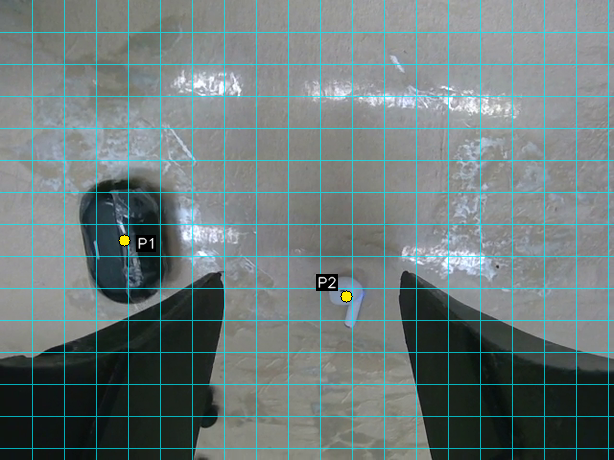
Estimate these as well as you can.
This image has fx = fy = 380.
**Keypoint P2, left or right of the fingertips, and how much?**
right 1.8cm

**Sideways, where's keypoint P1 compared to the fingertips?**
left 9.3cm

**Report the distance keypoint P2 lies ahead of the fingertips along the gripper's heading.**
2.5cm

